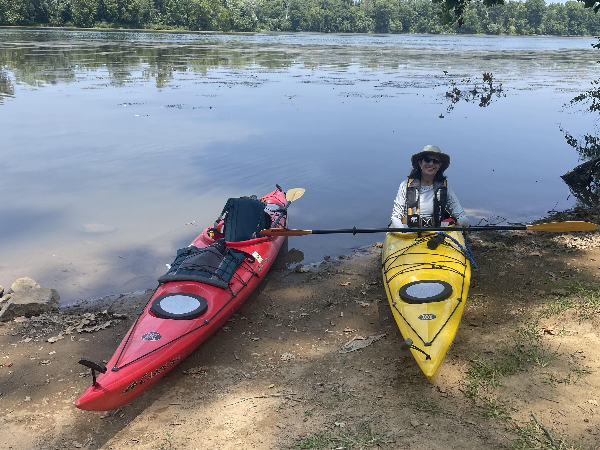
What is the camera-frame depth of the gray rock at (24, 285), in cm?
492.2
